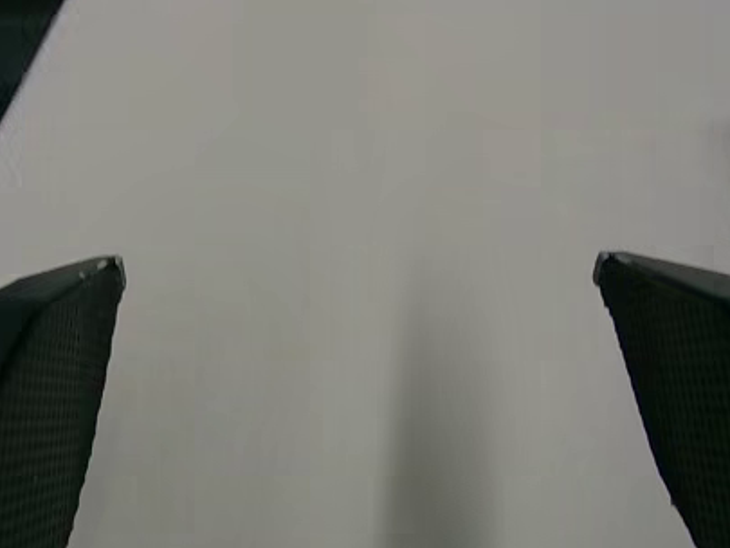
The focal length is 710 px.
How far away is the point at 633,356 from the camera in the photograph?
97mm

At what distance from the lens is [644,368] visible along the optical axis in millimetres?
94

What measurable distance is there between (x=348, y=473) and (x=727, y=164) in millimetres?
133

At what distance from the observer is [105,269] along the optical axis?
0.094 metres

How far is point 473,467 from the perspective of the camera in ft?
0.542

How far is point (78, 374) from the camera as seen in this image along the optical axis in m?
0.082

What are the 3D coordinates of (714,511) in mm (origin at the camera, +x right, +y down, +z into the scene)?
(37, 25, 80)

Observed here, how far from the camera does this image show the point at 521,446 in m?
0.165

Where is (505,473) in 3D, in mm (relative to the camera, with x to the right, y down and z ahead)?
(31, 44, 163)

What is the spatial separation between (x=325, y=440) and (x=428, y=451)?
0.024 meters

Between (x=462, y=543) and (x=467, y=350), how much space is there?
0.045m

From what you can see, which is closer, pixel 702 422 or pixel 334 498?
pixel 702 422

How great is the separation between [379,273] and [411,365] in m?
0.028

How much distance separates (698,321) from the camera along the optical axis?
0.264ft

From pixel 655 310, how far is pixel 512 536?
0.083 meters

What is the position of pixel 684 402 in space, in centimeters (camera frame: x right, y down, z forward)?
(3.6, 1.5, 8.5)

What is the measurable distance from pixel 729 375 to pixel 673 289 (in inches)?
0.51

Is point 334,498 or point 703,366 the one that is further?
point 334,498

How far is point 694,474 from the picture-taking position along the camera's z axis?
8.4cm

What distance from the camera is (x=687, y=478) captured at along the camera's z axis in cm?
8.5
